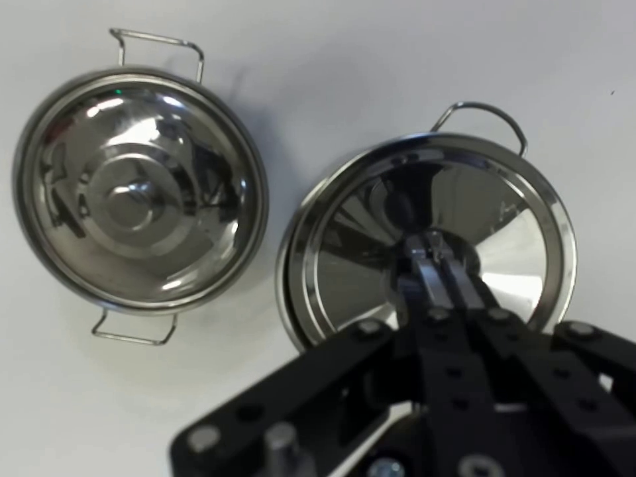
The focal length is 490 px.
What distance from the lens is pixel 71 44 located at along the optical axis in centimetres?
22.5

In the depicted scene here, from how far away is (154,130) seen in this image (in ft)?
0.628

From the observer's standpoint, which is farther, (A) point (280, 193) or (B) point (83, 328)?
(B) point (83, 328)

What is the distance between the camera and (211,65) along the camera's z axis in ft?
0.733

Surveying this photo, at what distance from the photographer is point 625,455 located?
72 millimetres

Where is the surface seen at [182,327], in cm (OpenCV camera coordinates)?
(-7.0, 4.6, 25.6)

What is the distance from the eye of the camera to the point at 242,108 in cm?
22.7

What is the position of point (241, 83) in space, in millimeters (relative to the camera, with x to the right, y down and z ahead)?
(-35, -71, 225)

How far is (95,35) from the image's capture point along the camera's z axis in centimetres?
22.3

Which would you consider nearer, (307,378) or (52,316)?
(307,378)

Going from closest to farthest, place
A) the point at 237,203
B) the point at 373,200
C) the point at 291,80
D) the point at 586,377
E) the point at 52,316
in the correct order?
1. the point at 586,377
2. the point at 373,200
3. the point at 237,203
4. the point at 291,80
5. the point at 52,316

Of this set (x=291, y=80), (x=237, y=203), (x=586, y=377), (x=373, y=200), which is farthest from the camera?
(x=291, y=80)

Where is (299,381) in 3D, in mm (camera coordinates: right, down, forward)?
(-4, 30, 101)

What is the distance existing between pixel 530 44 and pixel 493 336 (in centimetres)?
15.6

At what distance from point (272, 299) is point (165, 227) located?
74 mm

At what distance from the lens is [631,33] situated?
20.9cm

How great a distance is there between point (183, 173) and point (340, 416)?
121mm

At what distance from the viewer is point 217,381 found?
0.862ft

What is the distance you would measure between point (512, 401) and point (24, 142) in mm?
192

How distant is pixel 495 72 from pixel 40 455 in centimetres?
31.1

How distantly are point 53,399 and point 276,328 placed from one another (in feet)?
0.418

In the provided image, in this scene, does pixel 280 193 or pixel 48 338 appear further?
pixel 48 338

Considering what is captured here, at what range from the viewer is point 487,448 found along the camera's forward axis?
2.92 inches
